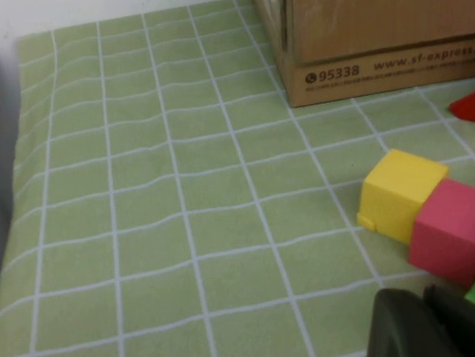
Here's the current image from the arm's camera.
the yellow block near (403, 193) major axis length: 2.0 inches.
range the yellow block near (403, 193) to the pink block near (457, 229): 1.4 inches.
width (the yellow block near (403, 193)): 1.4 inches.
